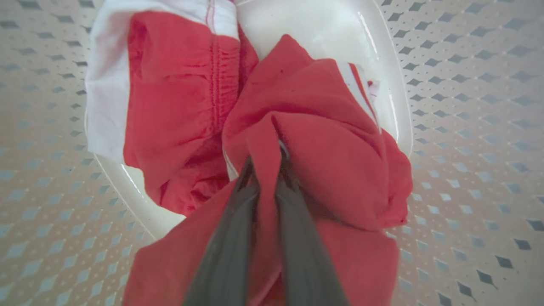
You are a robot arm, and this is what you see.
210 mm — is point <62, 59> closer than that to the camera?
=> yes
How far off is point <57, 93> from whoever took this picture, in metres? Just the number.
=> 0.122
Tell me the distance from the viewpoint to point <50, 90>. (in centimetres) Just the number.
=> 11.7
